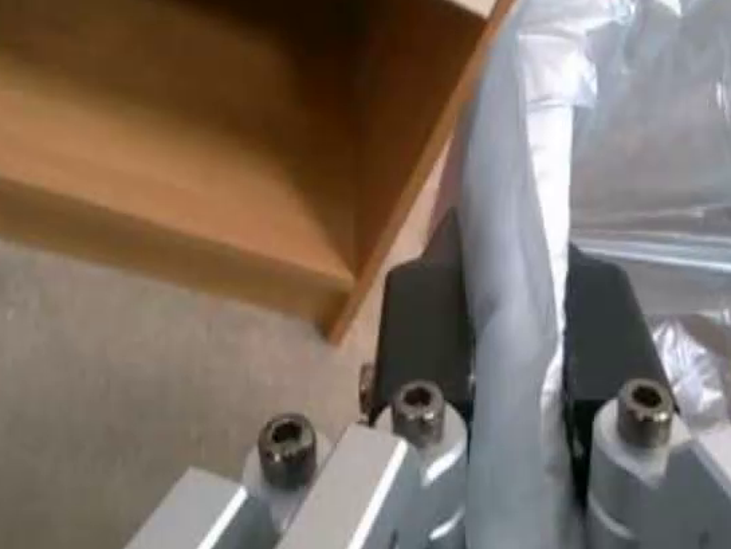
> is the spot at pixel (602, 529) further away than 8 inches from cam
No.
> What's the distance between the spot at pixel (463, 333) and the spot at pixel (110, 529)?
Approximately 41.2 centimeters.
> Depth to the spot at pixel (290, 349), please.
Approximately 57.6 centimeters.
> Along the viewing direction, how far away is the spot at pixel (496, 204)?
Approximately 11.3 centimeters.
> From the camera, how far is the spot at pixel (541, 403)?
Approximately 9.7 centimeters.
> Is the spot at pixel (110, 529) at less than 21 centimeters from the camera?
No.
